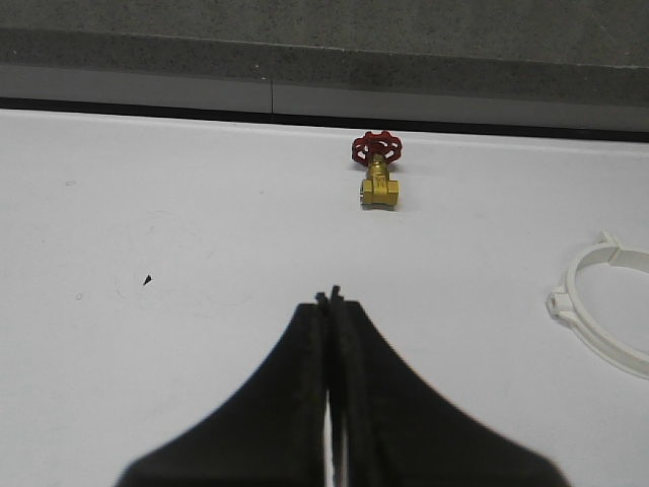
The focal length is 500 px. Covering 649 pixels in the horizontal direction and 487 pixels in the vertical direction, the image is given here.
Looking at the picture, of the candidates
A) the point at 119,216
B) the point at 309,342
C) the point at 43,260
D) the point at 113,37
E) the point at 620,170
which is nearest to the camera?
the point at 309,342

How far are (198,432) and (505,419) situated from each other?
0.329 meters

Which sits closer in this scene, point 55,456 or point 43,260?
point 55,456

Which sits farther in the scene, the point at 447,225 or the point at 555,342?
the point at 447,225

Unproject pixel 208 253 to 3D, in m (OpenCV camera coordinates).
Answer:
(-0.102, 0.028, 0.432)

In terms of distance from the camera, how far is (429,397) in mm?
78

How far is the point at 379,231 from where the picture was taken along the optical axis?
0.463 meters

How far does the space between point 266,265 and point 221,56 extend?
230 mm

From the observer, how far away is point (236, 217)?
18.25 inches

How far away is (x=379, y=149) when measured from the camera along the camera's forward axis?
50.0 centimetres

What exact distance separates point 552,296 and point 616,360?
0.207ft

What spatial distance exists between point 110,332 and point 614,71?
0.532 metres

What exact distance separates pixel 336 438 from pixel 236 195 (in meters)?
0.402

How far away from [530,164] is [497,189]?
63 mm

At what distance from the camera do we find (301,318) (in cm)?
11.6

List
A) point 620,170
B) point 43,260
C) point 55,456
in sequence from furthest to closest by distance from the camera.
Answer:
1. point 620,170
2. point 43,260
3. point 55,456

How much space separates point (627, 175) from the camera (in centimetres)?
54.4

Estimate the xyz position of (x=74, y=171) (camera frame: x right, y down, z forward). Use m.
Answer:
(-0.247, -0.048, 0.493)

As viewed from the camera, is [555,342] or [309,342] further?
[555,342]

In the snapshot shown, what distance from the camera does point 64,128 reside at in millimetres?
539

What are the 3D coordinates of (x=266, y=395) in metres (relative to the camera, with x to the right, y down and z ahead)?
(-0.009, 0.028, 0.079)

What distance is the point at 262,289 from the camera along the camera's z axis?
409mm

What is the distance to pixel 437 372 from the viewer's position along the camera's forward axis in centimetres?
36.6
